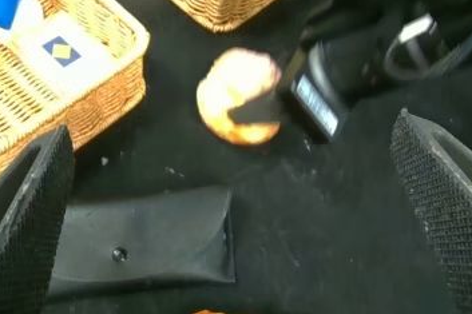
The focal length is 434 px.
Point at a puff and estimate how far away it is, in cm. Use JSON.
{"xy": [238, 96], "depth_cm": 33.4}
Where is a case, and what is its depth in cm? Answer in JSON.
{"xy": [139, 253], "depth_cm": 29.4}
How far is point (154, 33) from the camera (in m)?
0.44
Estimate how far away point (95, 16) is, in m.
0.38
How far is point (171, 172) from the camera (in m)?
0.36
